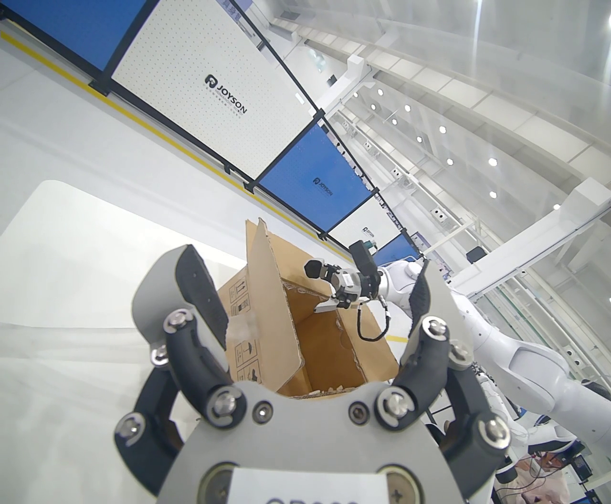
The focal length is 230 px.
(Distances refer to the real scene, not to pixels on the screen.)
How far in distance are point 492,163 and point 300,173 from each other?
17.143ft

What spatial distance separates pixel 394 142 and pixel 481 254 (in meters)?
4.164

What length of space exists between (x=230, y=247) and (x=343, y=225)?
7.146 feet

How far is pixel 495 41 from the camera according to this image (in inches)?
141.53

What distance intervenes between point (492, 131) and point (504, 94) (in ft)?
2.569

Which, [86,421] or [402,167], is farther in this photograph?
[402,167]

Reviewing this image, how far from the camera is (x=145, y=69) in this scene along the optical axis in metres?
1.697

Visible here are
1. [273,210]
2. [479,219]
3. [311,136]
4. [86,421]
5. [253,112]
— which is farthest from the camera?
[479,219]

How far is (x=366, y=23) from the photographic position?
550.6 cm

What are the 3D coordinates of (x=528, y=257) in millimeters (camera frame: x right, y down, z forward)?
(4416, 121, 4389)

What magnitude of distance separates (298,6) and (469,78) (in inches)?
211.02

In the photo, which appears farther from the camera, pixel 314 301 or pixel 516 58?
pixel 516 58

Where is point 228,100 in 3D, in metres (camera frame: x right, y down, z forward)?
(-0.744, -1.382, 2.019)

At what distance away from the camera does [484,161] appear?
17.594 ft

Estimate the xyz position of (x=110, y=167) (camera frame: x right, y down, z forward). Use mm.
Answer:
(-1229, -522, 1335)

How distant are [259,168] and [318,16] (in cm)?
699.3

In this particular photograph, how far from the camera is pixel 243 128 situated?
7.265 feet

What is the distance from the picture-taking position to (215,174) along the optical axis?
2281 mm

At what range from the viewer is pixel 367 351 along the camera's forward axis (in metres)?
0.576

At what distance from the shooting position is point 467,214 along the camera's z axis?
6259 millimetres

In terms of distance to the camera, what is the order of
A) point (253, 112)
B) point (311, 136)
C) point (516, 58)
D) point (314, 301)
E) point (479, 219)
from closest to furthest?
point (314, 301), point (253, 112), point (311, 136), point (516, 58), point (479, 219)

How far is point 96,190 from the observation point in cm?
116.9

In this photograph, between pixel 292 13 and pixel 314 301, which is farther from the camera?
pixel 292 13
